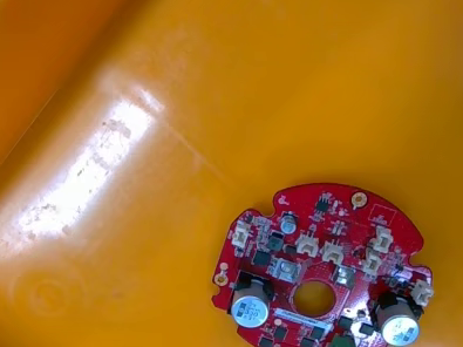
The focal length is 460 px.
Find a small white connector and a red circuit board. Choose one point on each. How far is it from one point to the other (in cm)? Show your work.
Small white connector: pixel (422, 292), depth: about 19.1 cm
Red circuit board: pixel (352, 222), depth: about 18.9 cm
Difference in the image plane: about 4.2 cm
Depth difference = 19.1 - 18.9 = 0.2 cm
Total distance = sqrt(difference in the image plane^2 + depth difference^2) = sqrt(4.2^2 + 0.2^2) = 4.2 cm
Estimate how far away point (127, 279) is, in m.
0.22
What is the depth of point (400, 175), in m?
0.20
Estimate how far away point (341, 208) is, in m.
0.19
